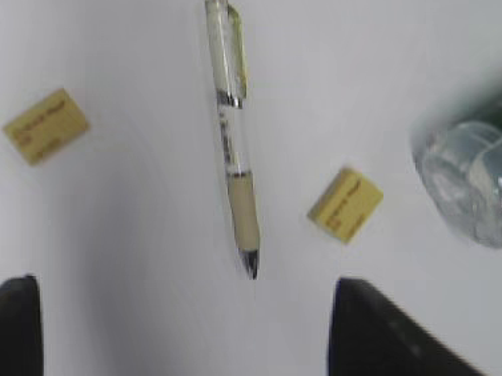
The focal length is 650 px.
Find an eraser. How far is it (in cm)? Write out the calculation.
Location: (349, 200)
Endpoints: (326, 231), (366, 179)
Apparent size = √((366 − 326)² + (231 − 179)²) = 66 px
Physical size ≈ 3.1 cm
Depth = focal length × physical size ÷ apparent size = 650 × 3.1 ÷ 66 = 30.5 cm
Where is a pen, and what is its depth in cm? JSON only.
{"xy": [221, 19], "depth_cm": 29.2}
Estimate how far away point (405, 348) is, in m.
0.091
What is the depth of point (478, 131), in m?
0.291
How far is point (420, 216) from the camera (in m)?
0.332
